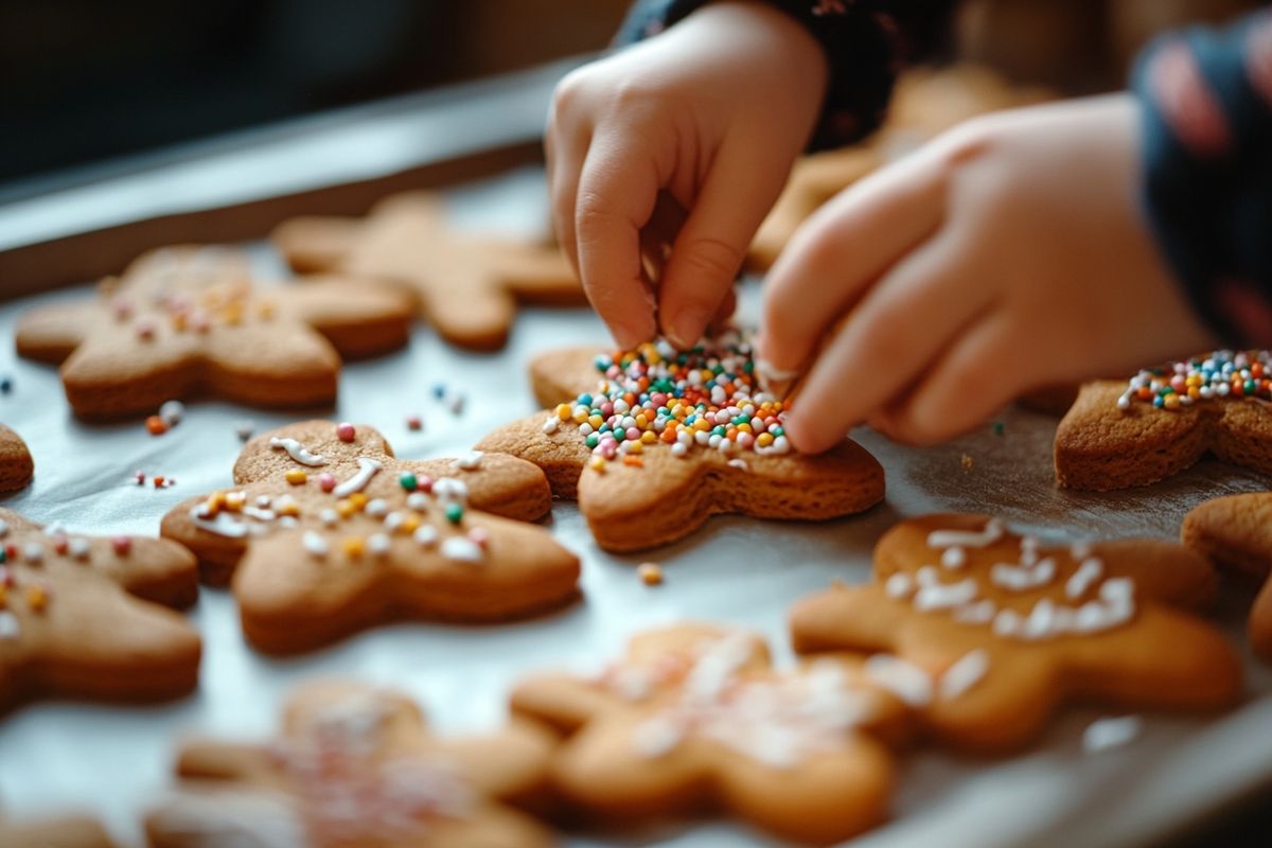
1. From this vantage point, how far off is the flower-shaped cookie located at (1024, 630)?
I'd estimate 35.5 cm.
